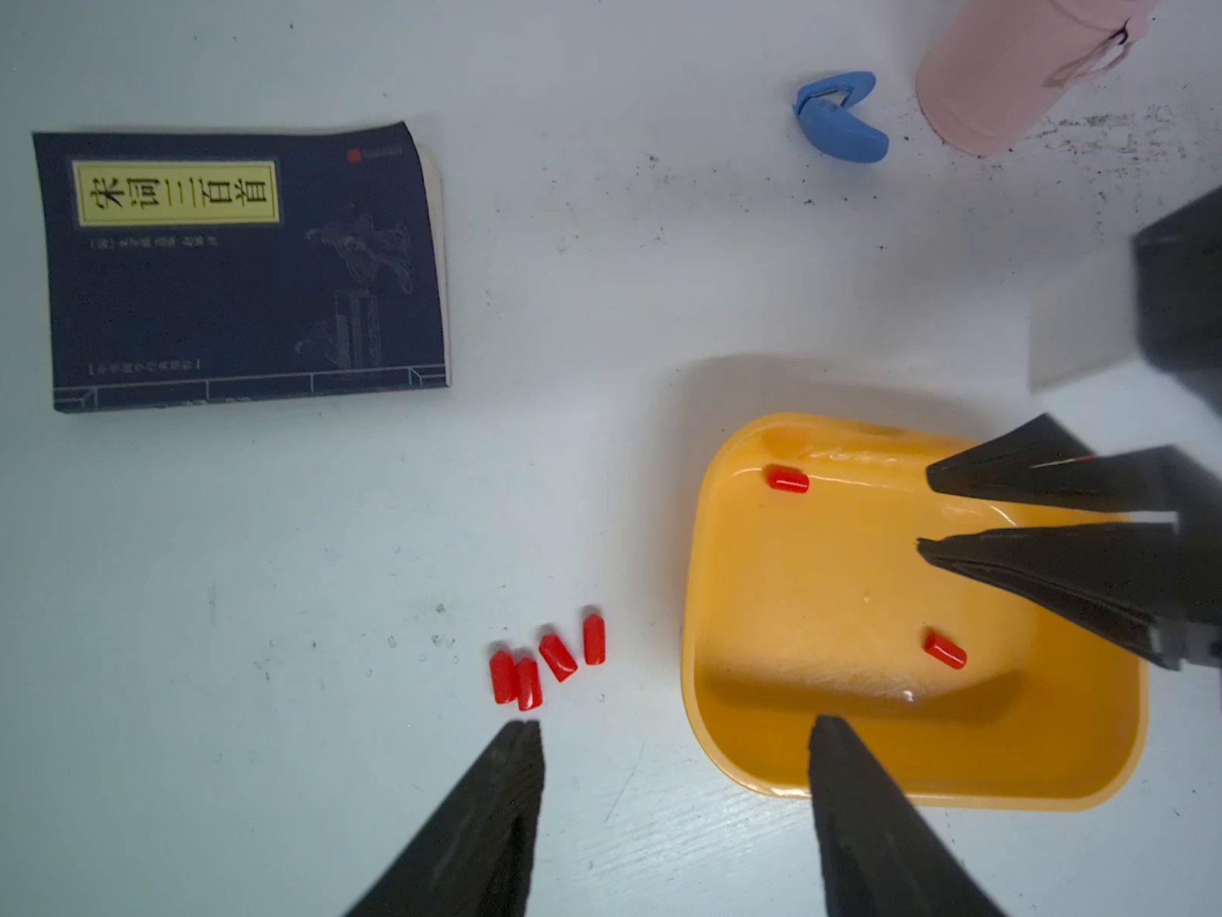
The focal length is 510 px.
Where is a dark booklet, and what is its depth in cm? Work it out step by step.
Pixel: (247, 256)
Opposite edges: (234, 133), (253, 399)
Size in the image = sqrt((253 - 234)^2 + (399 - 133)^2) = 267 px
Physical size ≈ 13.3 cm
Depth = focal length * physical size / size in the image = 510 * 13.3 / 267 = 25.4 cm
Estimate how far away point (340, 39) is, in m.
0.314
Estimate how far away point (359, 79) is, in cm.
31.2
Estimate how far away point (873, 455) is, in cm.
29.5
